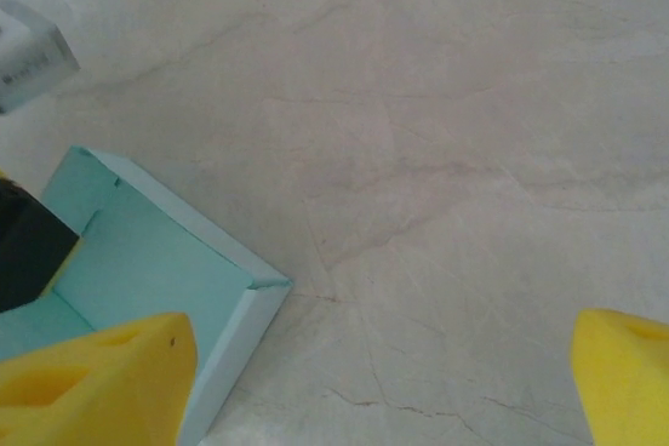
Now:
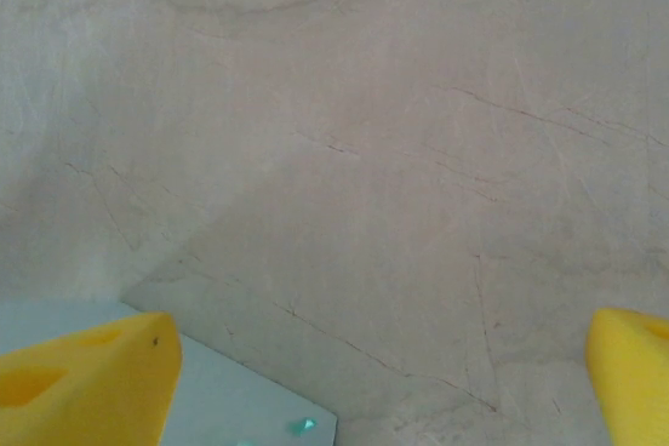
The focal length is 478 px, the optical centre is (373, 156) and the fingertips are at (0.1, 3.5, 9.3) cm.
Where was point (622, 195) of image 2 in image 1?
[377, 132]
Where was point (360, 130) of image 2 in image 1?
[211, 143]
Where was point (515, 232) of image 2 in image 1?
[321, 176]
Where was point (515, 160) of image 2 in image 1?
[312, 131]
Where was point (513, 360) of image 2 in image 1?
[338, 262]
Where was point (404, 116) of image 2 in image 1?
[238, 125]
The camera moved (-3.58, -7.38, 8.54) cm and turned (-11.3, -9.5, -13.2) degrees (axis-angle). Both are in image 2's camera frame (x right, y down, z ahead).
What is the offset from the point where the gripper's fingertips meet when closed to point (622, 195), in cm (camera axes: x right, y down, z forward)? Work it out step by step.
Same point in image 1: (377, 132)
Lens distortion: small
With the camera's turn undone = (377, 132) rotated by (11.3, 9.5, 13.2) degrees = (475, 46)
Shift in y = 46 − 195 = -149 px
Pixels from centre = 46 − 156 = -110 px
Depth = (focal length × move down − pixels from centre × move ahead) ÷ shift = (478 × (-7.38) − (-110) × 8.54) ÷ (-149) = (-3527.64 − (-939.4)) ÷ (-149) = -2588.24 ÷ (-149) = 17.4 cm
Right of the camera = (x − centre x) × depth ÷ focal length = (622 − 373) × 17.4 ÷ 478 = 9.1 cm
Down from the camera = (y − centre y) × depth ÷ focal length = (195 − 156) × 17.4 ÷ 478 = 1.4 cm
From the fingertips = (right, down, depth) − fingertips = (9.1, 1.4, 17.4) − (0.1, 3.5, 9.3) = (9.0, -2.1, 8.1) cm
Is that point where the fingertips would close? no
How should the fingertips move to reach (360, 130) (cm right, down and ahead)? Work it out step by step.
Same point in image 1: (211, 143)
Lens distortion: small
With the camera's turn undone = (211, 143) rotated by (11.3, 9.5, 13.2) degrees = (309, 22)
Shift in y = 22 − 130 = -108 px
Pixels from centre = 22 − 156 = -134 px
Depth = (focal length × move down − pixels from centre × move ahead) ÷ shift = (478 × (-7.38) − (-134) × 8.54) ÷ (-108) = (-3527.64 − (-1144.36)) ÷ (-108) = -2383.28 ÷ (-108) = 22.1 cm
Right of the camera = (x − centre x) × depth ÷ focal length = (360 − 373) × 22.1 ÷ 478 = -0.6 cm
Down from the camera = (y − centre y) × depth ÷ focal length = (130 − 156) × 22.1 ÷ 478 = -1.2 cm
From the fingertips = (right, down, depth) − fingertips = (-0.6, -1.2, 22.1) − (0.1, 3.5, 9.3) = (-0.7, -4.7, 12.8) cm
Is that point where the fingertips would close? no
